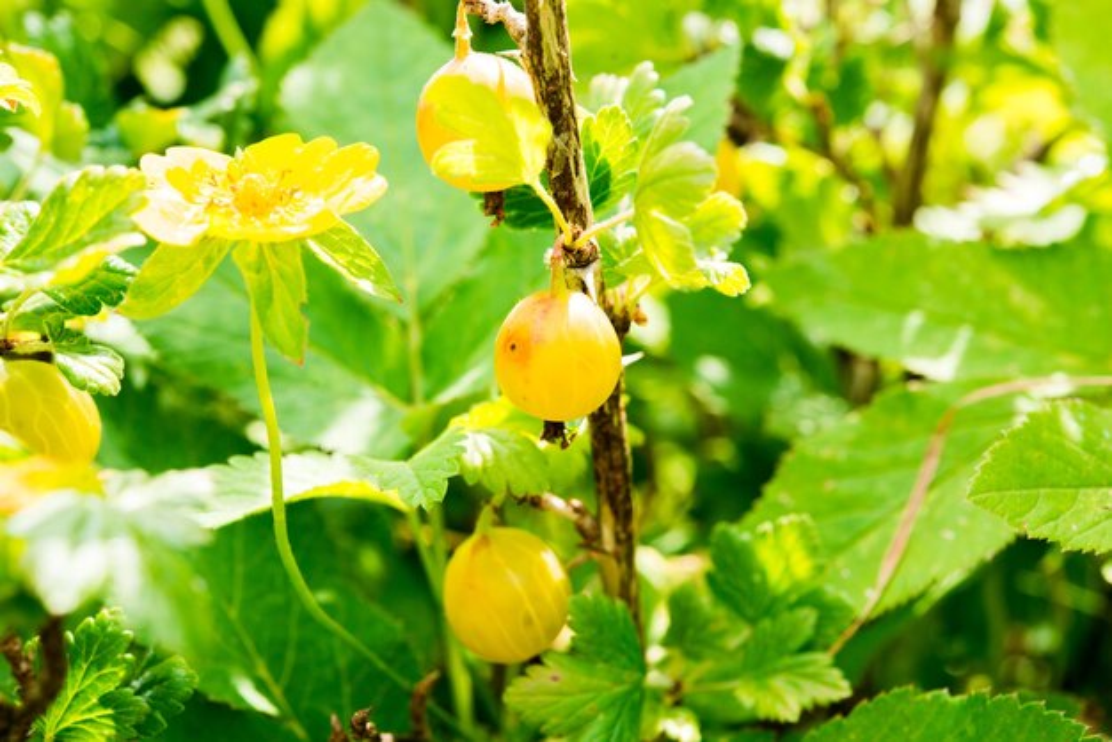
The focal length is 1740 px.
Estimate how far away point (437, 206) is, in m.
0.290
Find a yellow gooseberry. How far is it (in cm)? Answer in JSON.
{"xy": [505, 595], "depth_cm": 22.5}
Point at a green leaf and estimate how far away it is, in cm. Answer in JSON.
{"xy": [881, 485], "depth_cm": 28.1}
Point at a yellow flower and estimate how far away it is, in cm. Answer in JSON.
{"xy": [256, 190], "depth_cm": 20.6}
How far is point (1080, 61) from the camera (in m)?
0.312
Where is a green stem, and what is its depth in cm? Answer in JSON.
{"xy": [283, 522], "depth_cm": 21.2}
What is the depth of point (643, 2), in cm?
31.6
